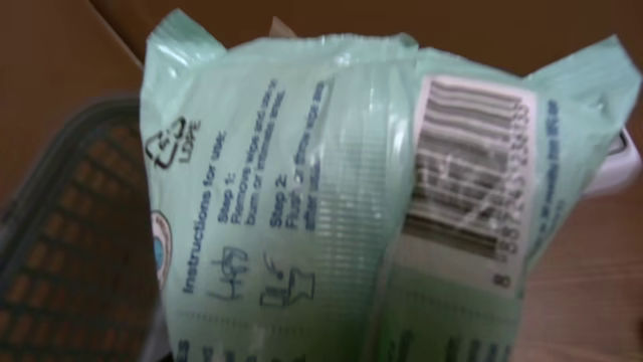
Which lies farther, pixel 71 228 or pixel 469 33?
pixel 469 33

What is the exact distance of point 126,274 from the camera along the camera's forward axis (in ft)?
1.50

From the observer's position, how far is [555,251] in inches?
18.48

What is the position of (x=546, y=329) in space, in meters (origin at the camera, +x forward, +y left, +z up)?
(0.425, -0.294, -0.194)

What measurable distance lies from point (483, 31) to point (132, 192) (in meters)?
0.52

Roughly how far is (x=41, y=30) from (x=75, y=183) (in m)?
0.25

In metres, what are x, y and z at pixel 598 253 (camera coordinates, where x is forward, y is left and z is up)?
(0.455, -0.389, -0.101)

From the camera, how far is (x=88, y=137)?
0.38 meters

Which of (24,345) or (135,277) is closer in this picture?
(24,345)

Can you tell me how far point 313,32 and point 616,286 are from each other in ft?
1.76

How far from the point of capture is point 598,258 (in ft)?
1.49

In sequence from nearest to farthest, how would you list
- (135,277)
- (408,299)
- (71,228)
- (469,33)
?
(408,299) < (71,228) < (469,33) < (135,277)

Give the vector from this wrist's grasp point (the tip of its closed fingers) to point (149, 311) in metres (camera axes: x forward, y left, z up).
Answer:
(0.392, 0.260, -0.161)

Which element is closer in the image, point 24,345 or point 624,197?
point 24,345

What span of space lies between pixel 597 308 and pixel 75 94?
804mm

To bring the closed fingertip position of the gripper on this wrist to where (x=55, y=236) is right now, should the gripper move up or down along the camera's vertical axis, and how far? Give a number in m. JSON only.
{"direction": "down", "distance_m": 0.029}

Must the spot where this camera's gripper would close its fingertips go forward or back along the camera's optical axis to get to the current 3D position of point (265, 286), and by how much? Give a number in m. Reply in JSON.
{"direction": "back", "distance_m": 0.043}

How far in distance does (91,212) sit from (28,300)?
0.11 metres

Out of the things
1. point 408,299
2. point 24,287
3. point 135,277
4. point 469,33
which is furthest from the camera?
point 135,277

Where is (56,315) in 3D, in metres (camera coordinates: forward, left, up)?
(0.371, 0.306, -0.153)

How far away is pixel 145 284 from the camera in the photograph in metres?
0.48

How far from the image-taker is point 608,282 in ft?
1.43

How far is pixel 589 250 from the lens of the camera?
1.510 feet

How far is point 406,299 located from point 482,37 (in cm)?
45.9

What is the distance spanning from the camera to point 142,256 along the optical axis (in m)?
0.48

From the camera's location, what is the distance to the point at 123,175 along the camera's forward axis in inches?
17.55

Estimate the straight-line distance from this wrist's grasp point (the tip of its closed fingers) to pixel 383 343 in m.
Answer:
0.04
